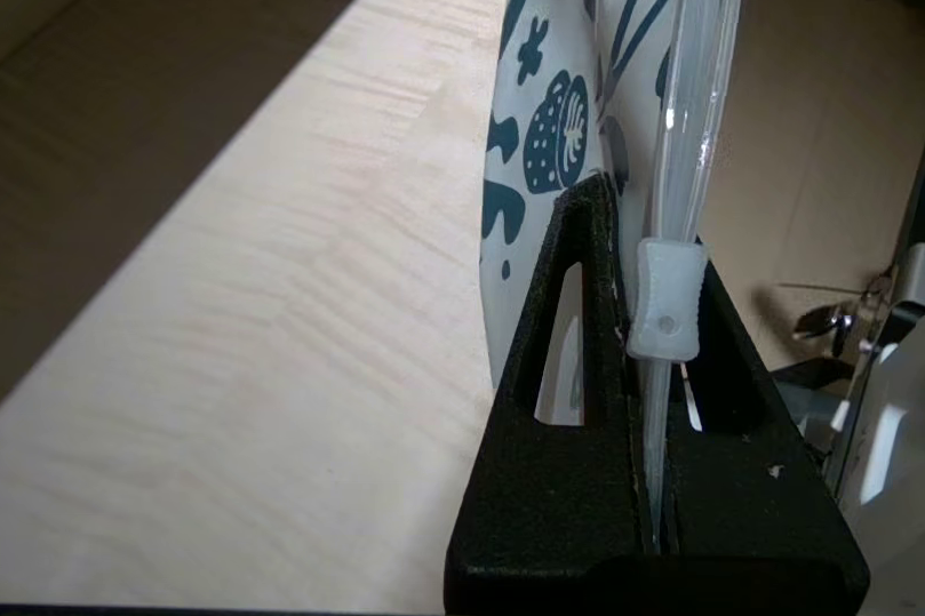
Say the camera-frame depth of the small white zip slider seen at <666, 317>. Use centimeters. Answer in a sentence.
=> The camera sees the small white zip slider seen at <666, 317> at a depth of 9.1 cm.
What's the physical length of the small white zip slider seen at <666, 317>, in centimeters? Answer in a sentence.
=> Lengthwise, the small white zip slider seen at <666, 317> comes in at around 1.5 cm.
